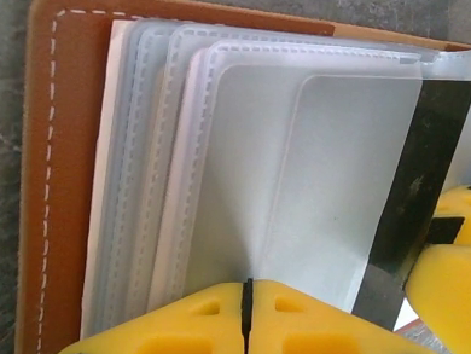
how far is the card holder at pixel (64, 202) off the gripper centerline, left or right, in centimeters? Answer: 2.8 cm left
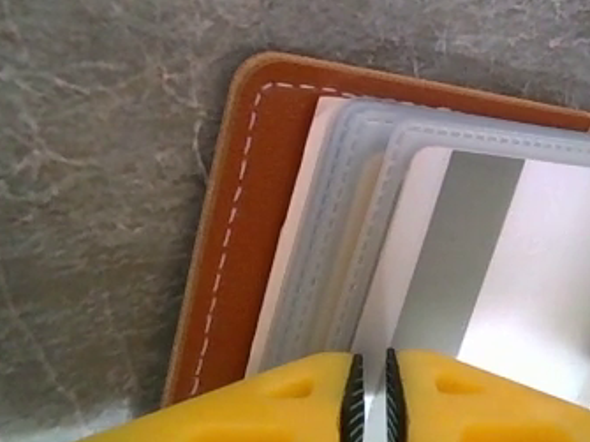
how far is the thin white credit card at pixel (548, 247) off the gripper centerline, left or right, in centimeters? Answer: 2.8 cm right
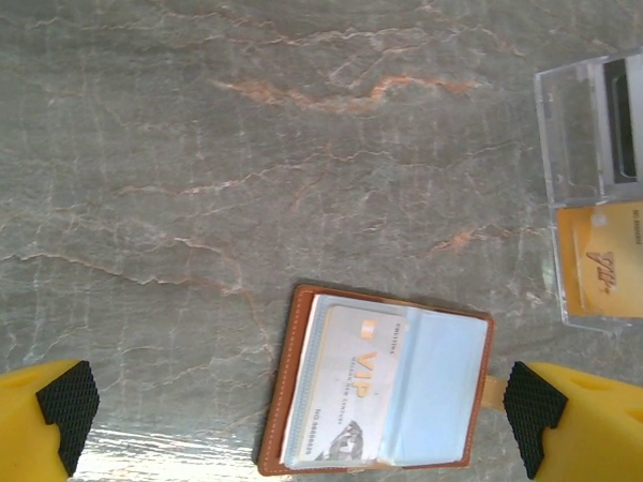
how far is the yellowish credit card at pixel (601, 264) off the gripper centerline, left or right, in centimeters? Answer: 22.2 cm right
